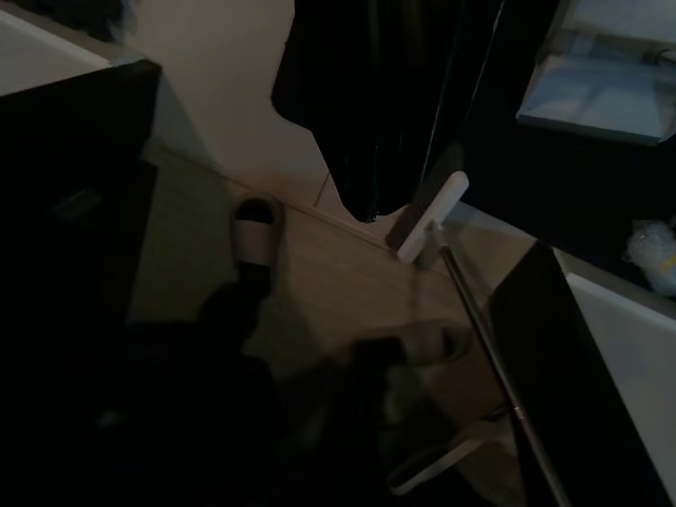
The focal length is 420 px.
[request] Are the camera and the spot at pixel (474, 413) separated by more than 200 centimeters? Answer yes or no.
[reply] No.
[request] Which of the spot at pixel (316, 323) and the spot at pixel (254, 153) is at the greater distance from the camera? Answer in a sentence.
[reply] In this photo, of the spot at pixel (316, 323) and the spot at pixel (254, 153), the more distant one is the spot at pixel (316, 323).
[request] Check whether the distance from the camera to the spot at pixel (386, 374) exceeds 180 centimeters. Answer yes or no.
[reply] No.
[request] Out of the spot at pixel (486, 245) and the spot at pixel (144, 269), which is closer in? Answer in a sentence.
[reply] Of the spot at pixel (486, 245) and the spot at pixel (144, 269), the lower depth value goes to the spot at pixel (486, 245).
[request] From where this photo was taken, how far away is the spot at pixel (637, 220) (cm)? Answer in a sentence.
[reply] The camera is separated from the spot at pixel (637, 220) by 71.2 centimeters.
[request] How much is the distance from the spot at pixel (474, 413) to the spot at pixel (386, 374) (cm)? Answer in a sentence.
[reply] Measured in 3D, the distance from the spot at pixel (474, 413) to the spot at pixel (386, 374) is 24.1 centimeters.
[request] From the spot at pixel (486, 245), how far is the spot at pixel (637, 220) (cm)? Answer in a sentence.
[reply] From the spot at pixel (486, 245) to the spot at pixel (637, 220) it is 25.0 centimeters.
